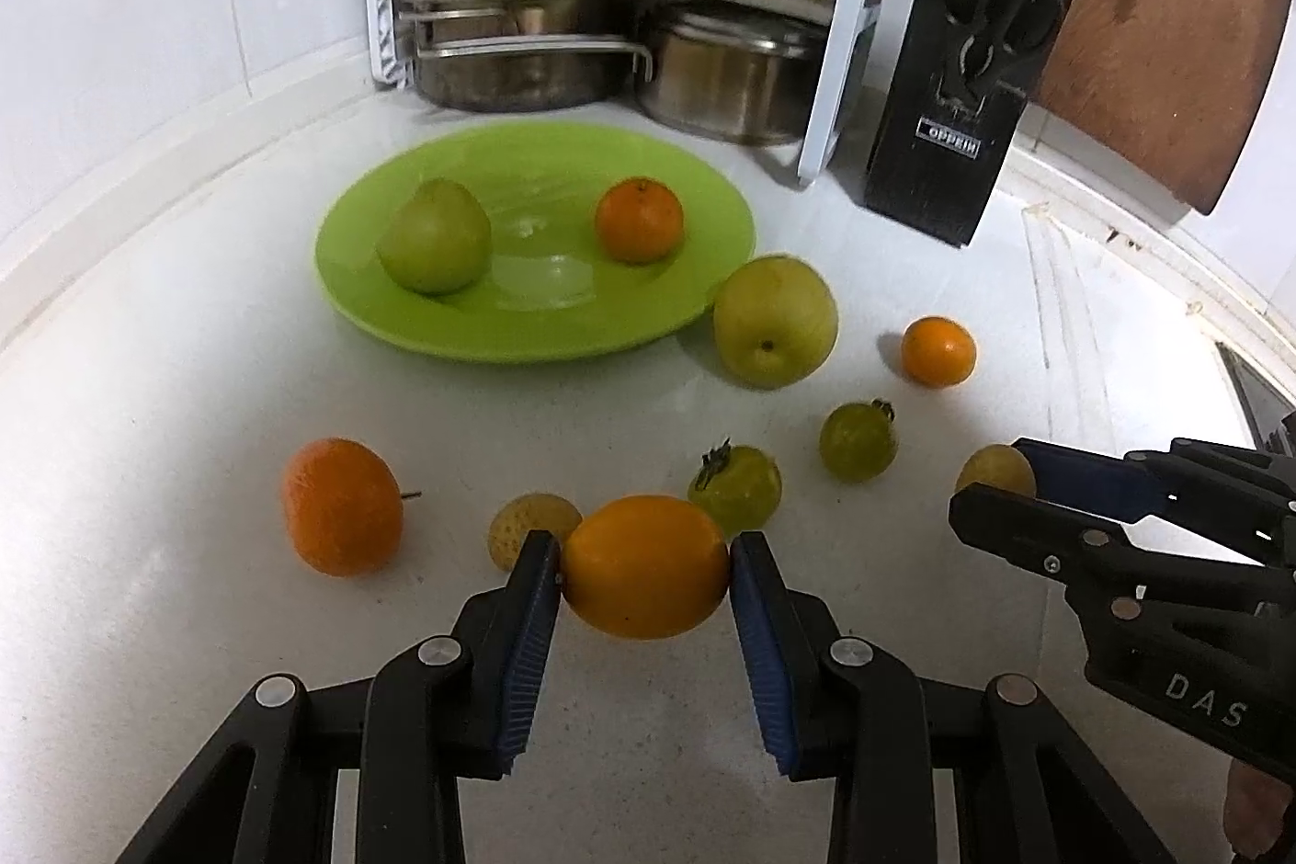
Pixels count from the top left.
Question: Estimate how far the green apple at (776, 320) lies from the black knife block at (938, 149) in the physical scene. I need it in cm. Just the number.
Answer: 21.6

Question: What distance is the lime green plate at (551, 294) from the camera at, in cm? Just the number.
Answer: 24.5

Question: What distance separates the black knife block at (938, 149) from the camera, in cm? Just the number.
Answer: 29.8

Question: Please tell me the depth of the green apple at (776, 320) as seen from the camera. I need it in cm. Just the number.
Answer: 19.7

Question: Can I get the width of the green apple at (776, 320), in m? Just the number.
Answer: 0.049

